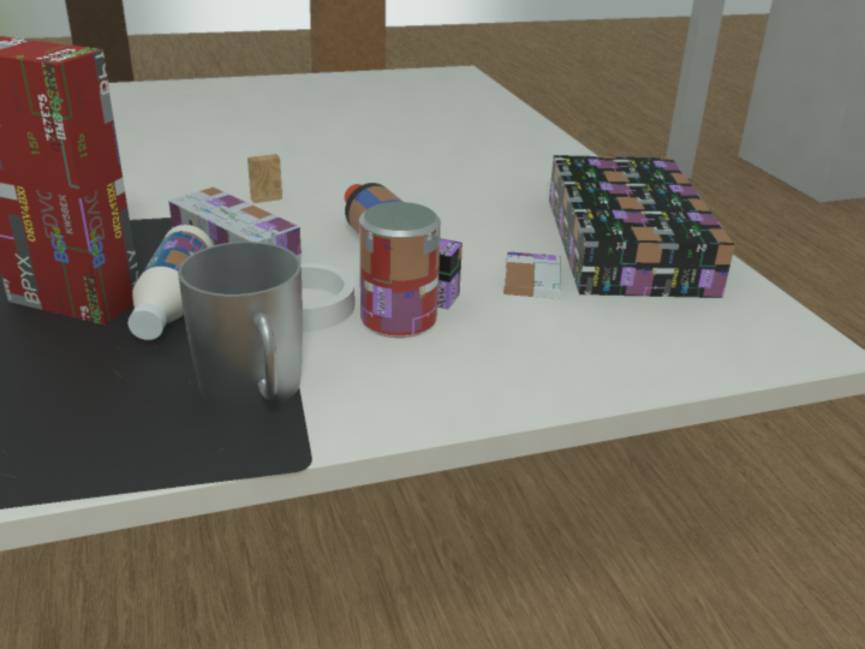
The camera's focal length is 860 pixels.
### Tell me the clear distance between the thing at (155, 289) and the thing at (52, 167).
Around 7 millimetres

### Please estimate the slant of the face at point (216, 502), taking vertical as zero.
Around 0 deg

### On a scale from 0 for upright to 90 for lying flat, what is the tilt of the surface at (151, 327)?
Around 0 deg

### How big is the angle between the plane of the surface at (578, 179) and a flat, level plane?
Around 0 deg

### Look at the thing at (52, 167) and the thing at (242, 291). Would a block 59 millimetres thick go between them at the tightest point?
Yes

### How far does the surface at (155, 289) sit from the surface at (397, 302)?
Around 220 millimetres

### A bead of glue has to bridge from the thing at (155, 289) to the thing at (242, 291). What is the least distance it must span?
Around 52 millimetres

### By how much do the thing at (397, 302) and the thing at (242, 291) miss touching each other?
Around 82 millimetres

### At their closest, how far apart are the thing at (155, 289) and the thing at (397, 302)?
Around 160 millimetres

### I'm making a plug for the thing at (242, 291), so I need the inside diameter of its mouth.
Around 90 millimetres

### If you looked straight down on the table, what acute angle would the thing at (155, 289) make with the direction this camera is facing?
Around 1 deg

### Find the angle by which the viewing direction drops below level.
Around 30 deg

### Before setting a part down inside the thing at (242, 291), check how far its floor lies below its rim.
Around 108 millimetres

